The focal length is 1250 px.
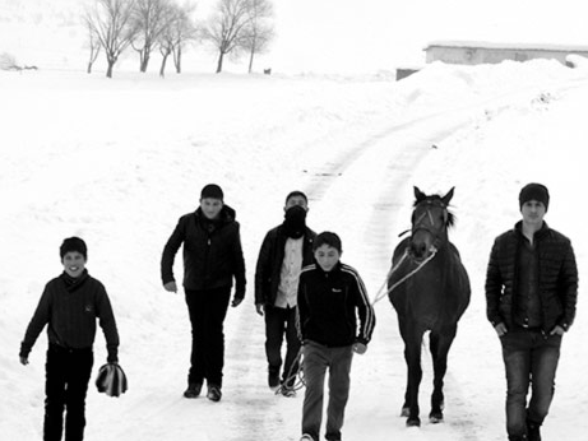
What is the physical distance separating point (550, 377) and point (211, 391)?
385 cm

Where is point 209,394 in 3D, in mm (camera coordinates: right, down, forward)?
(-829, 1735, 12720)

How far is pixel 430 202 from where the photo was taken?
11775mm

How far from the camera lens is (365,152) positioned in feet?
109

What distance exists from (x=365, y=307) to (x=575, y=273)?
1.84 meters

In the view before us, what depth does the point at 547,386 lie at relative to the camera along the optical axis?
1020cm

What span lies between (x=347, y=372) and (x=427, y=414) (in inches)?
57.9

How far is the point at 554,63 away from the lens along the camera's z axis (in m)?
61.9

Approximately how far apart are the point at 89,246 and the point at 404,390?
8343mm

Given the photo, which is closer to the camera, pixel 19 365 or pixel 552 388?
pixel 552 388

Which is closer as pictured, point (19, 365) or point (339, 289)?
point (339, 289)

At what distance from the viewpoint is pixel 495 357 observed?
48.1ft

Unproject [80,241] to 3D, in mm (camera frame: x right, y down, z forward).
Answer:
(-1750, 170, 10607)

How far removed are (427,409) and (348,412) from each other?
763 mm

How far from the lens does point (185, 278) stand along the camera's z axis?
1320cm

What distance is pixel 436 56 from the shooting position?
255 ft

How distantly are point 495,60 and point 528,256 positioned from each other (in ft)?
218

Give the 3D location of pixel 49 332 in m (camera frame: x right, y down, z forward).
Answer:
(-2.02, 0.92, 10.69)

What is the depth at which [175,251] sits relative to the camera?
43.0ft

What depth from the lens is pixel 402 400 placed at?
41.1 feet
